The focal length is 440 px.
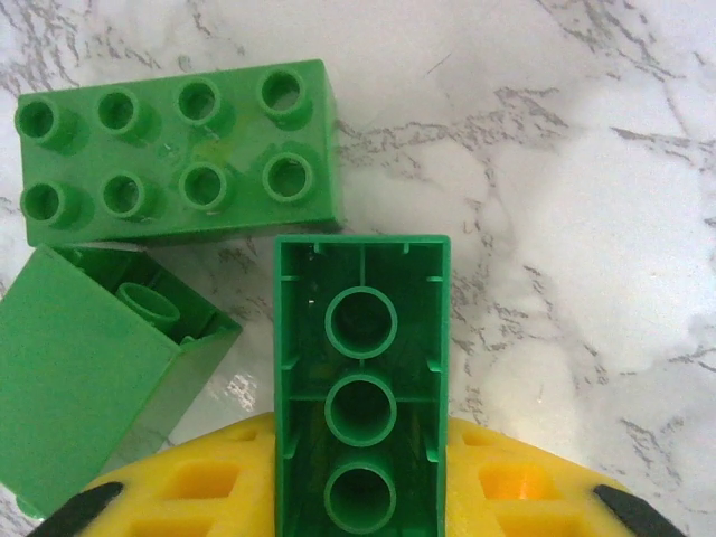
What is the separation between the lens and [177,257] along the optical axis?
0.346 ft

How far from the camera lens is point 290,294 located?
8.4 centimetres

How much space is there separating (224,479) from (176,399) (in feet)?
0.088

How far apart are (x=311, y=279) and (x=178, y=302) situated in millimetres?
34

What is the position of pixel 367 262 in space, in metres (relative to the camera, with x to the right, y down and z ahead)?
(0.002, -0.002, 0.090)

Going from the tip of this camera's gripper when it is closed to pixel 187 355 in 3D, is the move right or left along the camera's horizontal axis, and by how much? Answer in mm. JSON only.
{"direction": "left", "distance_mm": 31}

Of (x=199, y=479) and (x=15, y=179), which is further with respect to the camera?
(x=15, y=179)

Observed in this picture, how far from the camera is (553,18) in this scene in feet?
0.327

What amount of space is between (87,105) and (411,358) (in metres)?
0.082

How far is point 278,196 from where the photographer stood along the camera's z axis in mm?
80

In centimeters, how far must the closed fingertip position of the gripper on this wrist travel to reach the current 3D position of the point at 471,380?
2.9

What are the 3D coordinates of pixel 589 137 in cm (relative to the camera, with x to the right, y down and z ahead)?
(5.2, -3.1, 9.9)

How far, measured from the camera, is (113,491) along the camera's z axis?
6.2 cm

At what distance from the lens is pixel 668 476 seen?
9.7 cm

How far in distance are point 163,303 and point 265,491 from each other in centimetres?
4.3

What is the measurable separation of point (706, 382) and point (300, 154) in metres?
0.100

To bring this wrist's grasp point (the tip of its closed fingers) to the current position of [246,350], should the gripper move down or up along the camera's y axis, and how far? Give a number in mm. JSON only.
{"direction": "up", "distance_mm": 17}

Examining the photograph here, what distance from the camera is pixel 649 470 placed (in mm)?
97

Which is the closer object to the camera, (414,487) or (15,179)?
(414,487)

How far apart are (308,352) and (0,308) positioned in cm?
5.5

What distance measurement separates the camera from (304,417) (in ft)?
0.285

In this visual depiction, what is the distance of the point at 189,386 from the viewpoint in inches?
3.67

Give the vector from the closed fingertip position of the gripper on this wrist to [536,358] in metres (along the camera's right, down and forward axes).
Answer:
(0.040, -0.016, 0.006)

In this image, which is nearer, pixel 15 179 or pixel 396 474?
pixel 396 474

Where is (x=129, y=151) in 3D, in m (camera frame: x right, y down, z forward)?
(-0.044, -0.023, 0.085)
